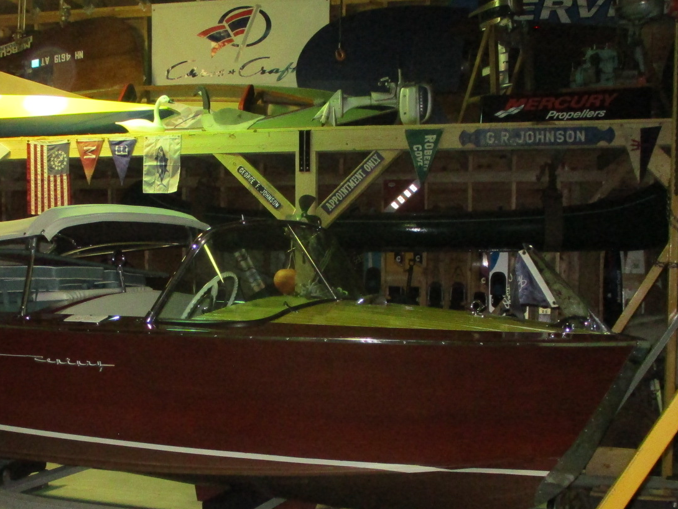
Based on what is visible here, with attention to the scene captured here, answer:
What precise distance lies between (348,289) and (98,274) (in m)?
1.55

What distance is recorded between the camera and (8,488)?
4.11 metres

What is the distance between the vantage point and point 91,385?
11.5ft

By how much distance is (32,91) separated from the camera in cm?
702

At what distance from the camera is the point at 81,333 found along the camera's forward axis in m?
3.51

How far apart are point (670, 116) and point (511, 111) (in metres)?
1.16

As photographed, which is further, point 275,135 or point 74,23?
point 74,23

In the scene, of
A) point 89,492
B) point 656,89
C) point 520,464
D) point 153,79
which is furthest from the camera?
point 153,79

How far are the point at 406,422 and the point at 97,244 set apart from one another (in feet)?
8.47

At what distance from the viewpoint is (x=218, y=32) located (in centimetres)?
710

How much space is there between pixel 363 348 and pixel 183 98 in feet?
15.0

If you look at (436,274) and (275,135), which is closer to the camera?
(275,135)

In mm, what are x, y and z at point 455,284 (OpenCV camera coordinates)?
(1144, 318, 8065)

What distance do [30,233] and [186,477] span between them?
1.44 metres

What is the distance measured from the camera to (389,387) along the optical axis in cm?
319

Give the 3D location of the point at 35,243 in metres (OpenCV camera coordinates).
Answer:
(-1.53, -0.06, 3.73)

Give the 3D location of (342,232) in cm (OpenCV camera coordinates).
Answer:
(1, -17, 647)

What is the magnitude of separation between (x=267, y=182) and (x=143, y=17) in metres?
3.53

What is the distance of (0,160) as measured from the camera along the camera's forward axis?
6847 mm

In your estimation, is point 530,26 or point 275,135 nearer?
point 275,135

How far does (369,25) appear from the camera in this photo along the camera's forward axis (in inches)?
263

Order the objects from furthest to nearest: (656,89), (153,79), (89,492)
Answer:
(153,79), (656,89), (89,492)

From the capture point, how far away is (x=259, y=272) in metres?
3.98
